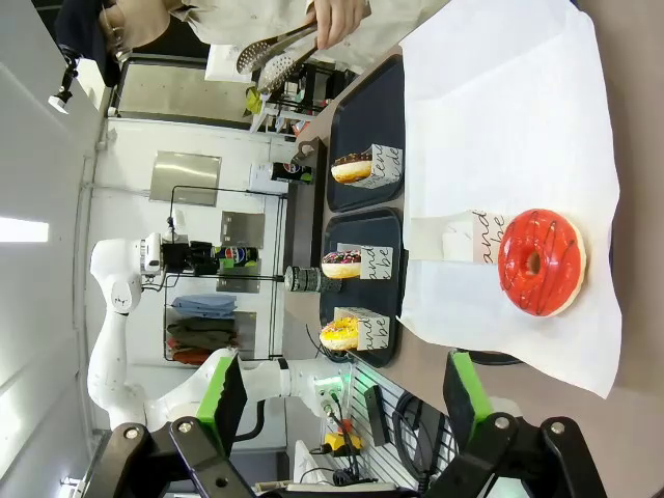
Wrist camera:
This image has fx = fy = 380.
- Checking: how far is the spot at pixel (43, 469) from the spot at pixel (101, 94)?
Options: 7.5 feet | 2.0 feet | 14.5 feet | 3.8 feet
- 14.5 feet
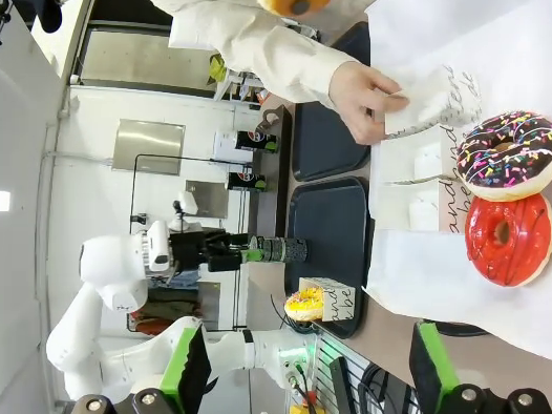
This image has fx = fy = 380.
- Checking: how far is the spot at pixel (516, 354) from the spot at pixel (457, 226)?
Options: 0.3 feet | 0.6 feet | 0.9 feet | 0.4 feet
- 0.4 feet
